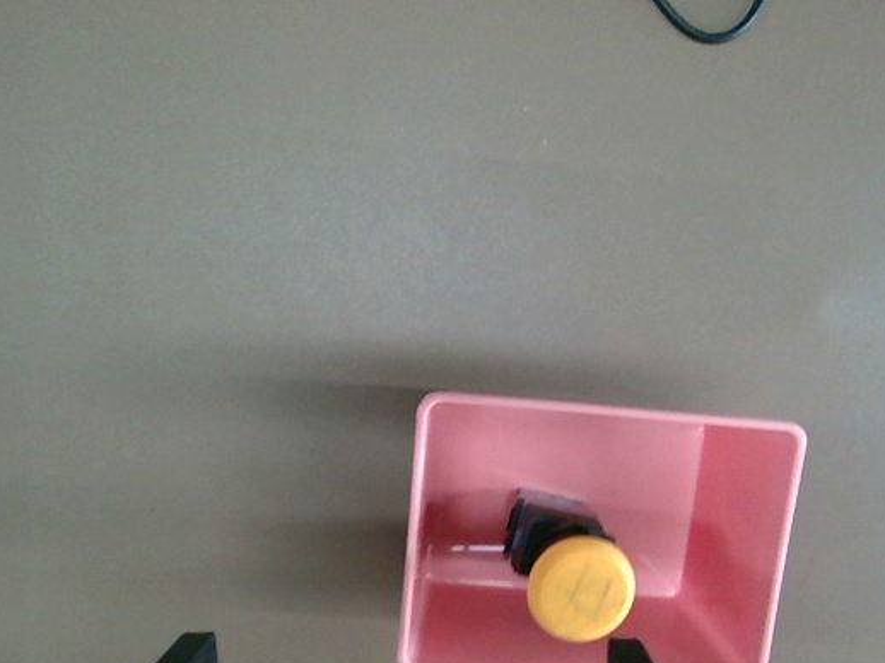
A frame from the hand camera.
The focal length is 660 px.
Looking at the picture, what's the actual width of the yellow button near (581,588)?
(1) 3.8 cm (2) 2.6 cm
1

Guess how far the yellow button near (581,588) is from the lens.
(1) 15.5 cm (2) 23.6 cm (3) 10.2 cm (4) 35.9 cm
2

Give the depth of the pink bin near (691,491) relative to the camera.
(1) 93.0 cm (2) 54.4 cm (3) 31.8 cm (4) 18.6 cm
3

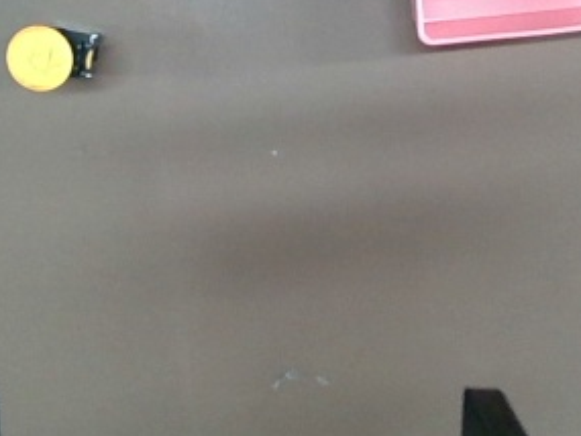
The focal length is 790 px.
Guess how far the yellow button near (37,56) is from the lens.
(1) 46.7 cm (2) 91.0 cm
1

